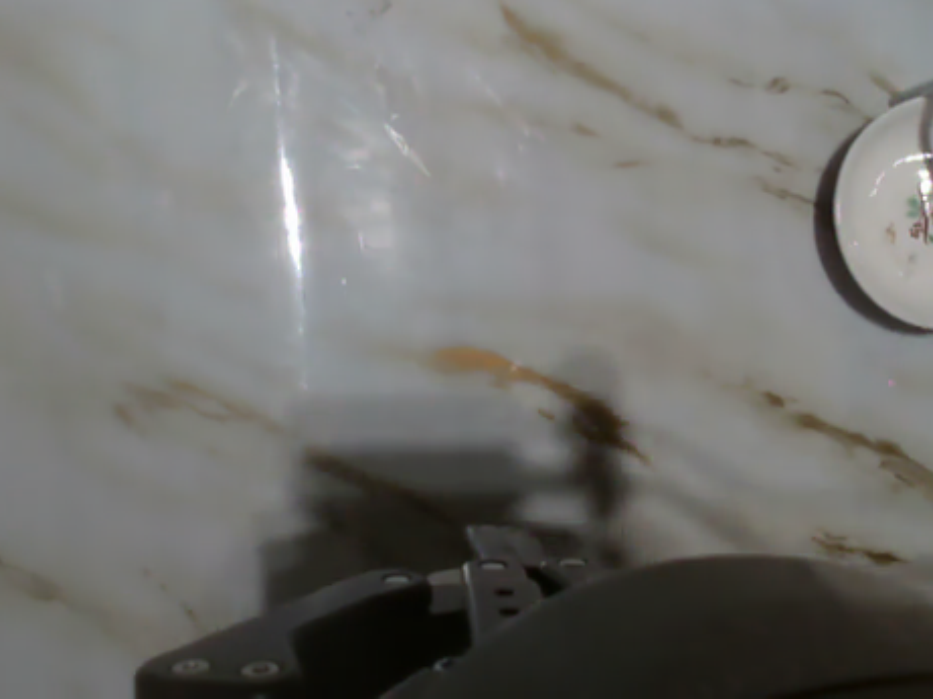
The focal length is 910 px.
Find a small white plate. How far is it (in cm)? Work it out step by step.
Position in the image: (893, 242)
Endpoints: (868, 124), (922, 328)
Span in pixels = sqrt((922 - 868)^2 + (328 - 124)^2) = 211 px
True span ≈ 9.3 cm
Distance = focal length * true span / span in pixels = 910 * 9.3 / 211 = 40.1 cm
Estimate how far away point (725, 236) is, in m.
0.417
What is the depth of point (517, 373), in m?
0.416
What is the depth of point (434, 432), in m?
0.416
